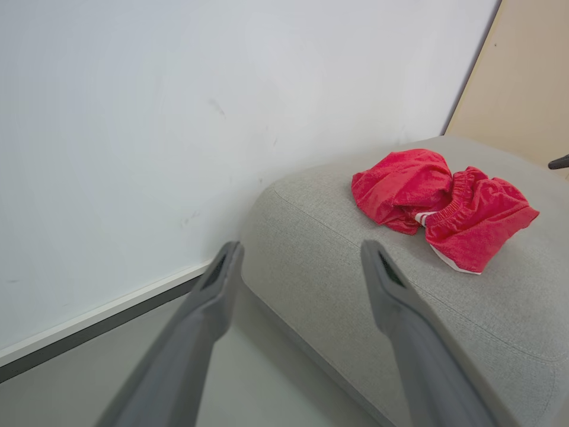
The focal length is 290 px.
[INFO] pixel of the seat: 448,309
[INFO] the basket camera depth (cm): Not in view
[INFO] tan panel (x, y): 567,89
